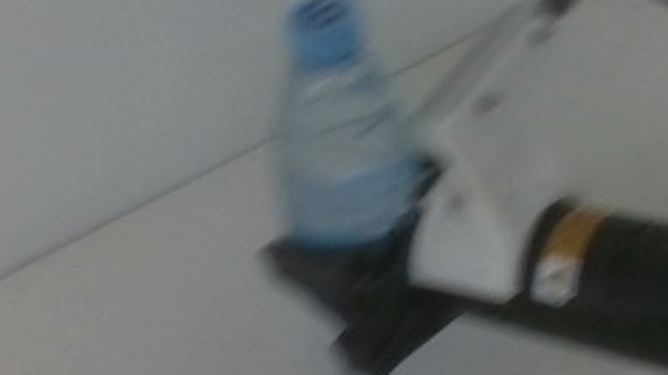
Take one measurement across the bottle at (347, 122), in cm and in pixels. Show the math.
Physical span: about 5.6 cm
Edges: (277, 122), (407, 122)
Span in pixels = 407 - 277 = 130 px
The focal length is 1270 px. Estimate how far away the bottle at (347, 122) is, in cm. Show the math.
Distance from the camera = focal length * physical span / span in pixels = 1270 * 5.6 / 130 = 54.7 cm
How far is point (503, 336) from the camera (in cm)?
65.0
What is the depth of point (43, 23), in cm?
62.6
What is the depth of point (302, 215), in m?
0.552
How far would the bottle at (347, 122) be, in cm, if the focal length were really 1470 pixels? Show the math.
Distance from the camera = focal length * physical span / span in pixels = 1470 * 5.6 / 130 = 63.3 cm
